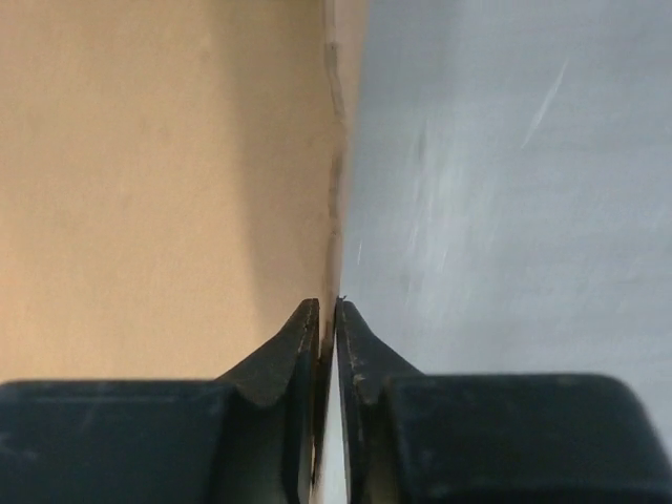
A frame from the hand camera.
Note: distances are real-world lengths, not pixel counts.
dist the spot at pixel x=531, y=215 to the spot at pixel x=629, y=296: 74 mm
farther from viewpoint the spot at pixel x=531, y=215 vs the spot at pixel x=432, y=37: the spot at pixel x=531, y=215
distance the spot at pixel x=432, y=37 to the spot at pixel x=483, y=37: 21 mm
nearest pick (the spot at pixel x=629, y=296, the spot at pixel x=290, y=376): the spot at pixel x=290, y=376
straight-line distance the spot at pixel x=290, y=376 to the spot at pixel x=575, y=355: 205 mm
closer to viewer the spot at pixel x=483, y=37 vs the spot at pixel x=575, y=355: the spot at pixel x=483, y=37
